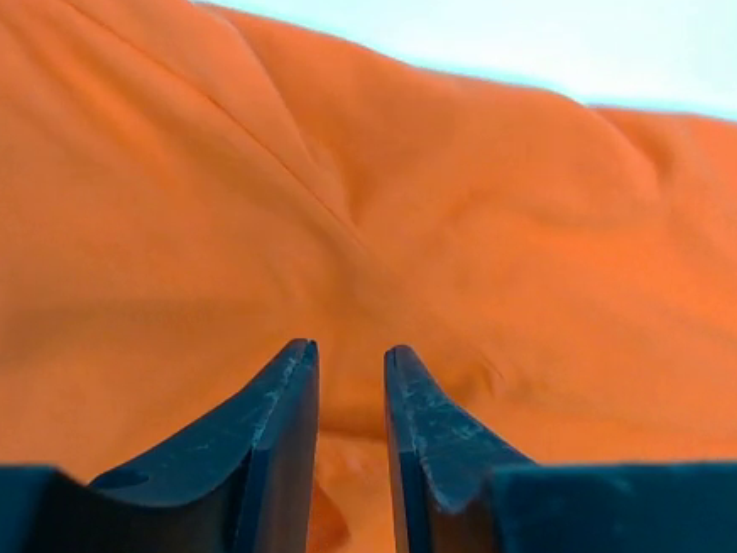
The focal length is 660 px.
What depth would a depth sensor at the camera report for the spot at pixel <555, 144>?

0.215 m

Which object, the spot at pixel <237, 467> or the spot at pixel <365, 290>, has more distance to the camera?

the spot at pixel <365, 290>

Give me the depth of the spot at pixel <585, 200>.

0.219 m

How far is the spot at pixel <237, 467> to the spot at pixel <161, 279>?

0.127 m

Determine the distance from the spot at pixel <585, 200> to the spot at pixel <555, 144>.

0.021 m

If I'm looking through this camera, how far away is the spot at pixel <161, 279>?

0.194 m

